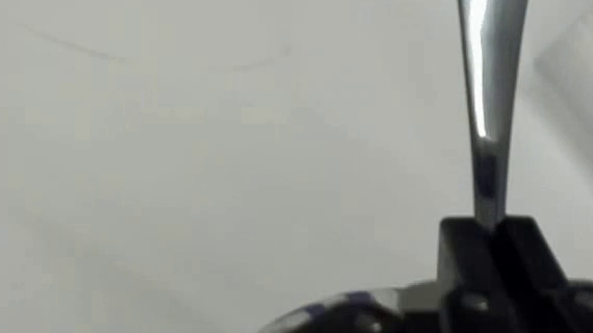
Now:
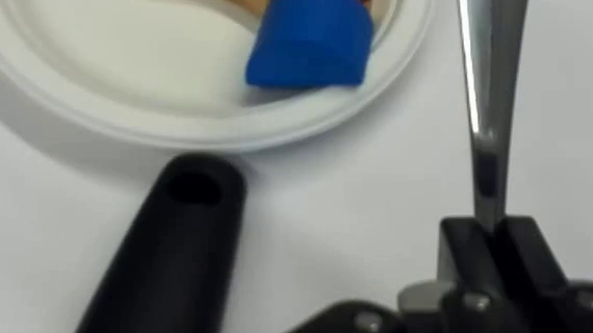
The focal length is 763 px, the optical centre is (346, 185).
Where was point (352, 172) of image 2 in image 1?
out of view
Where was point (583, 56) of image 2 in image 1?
out of view
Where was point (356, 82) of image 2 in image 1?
out of view
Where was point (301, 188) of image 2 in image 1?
out of view
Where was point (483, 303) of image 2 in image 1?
on the gripper
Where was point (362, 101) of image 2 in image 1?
out of view
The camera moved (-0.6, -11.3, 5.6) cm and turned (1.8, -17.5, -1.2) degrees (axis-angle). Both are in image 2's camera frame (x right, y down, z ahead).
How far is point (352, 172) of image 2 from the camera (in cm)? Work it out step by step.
Match in image 1: out of view, so can't triangulate
Depth by eye ≈ 23.6 cm
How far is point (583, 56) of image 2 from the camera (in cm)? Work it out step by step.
Match in image 1: out of view, so can't triangulate
Depth by eye ≈ 27.2 cm
